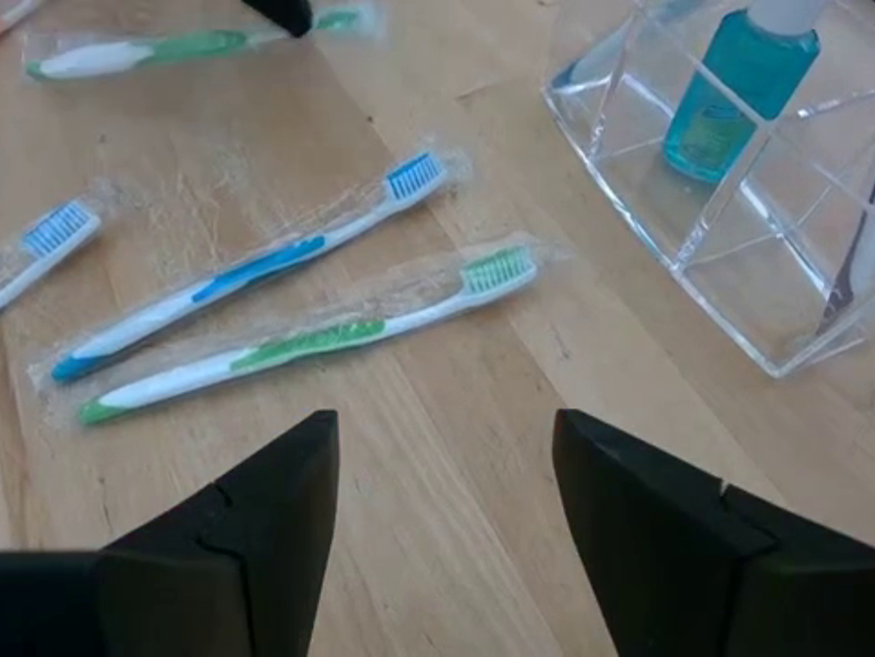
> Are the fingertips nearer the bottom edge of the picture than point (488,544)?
no
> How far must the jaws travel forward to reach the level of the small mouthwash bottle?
approx. 13.6 cm
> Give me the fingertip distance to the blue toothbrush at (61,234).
approx. 21.4 cm
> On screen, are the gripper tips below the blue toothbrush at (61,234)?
yes
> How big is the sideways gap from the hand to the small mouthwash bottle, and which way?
right by 12.3 cm
